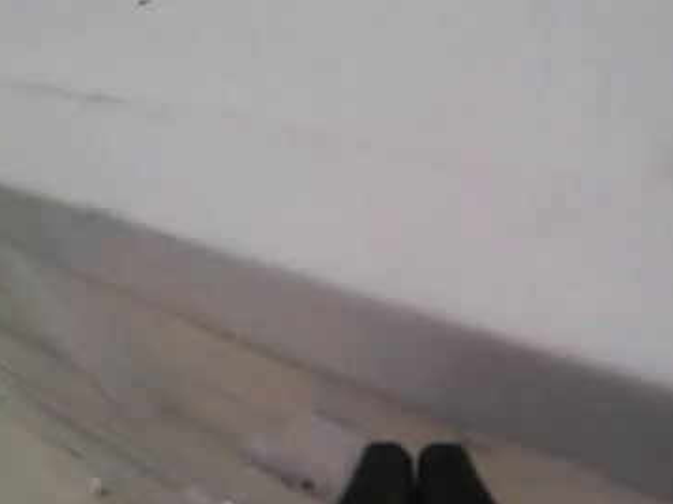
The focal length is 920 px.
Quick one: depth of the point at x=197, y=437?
8.9 inches.
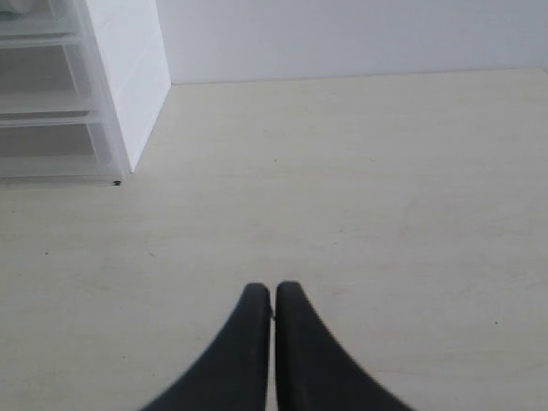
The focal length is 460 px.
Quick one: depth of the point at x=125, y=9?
19.3 inches.
